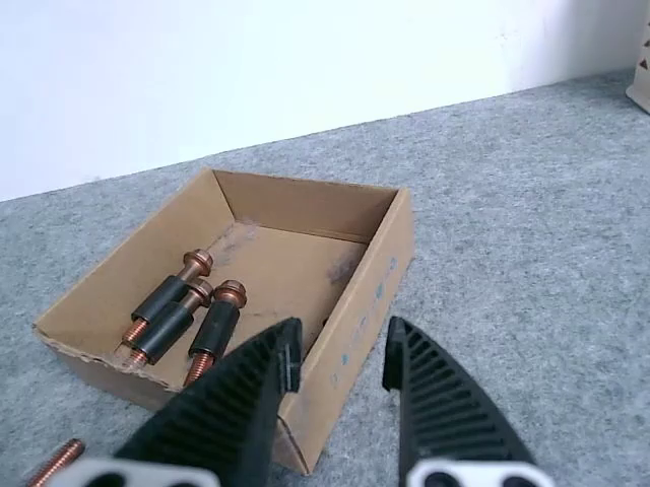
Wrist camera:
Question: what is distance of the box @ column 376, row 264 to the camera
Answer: Approximately 24.1 cm.

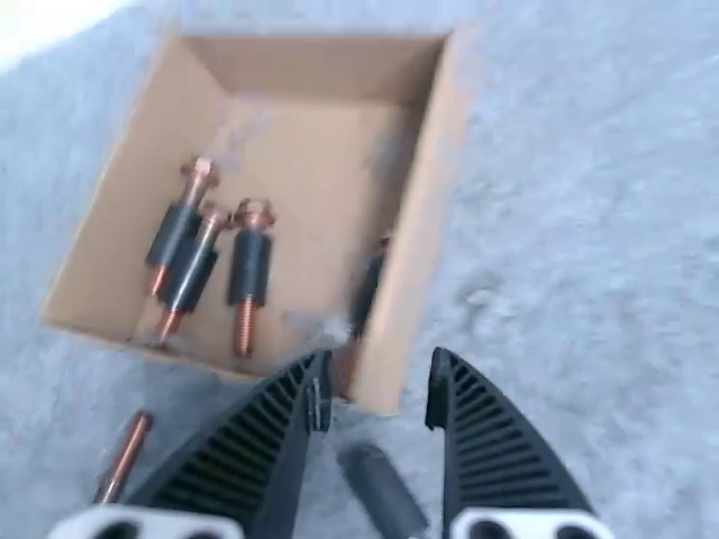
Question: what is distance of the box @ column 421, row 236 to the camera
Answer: Approximately 20.1 cm.

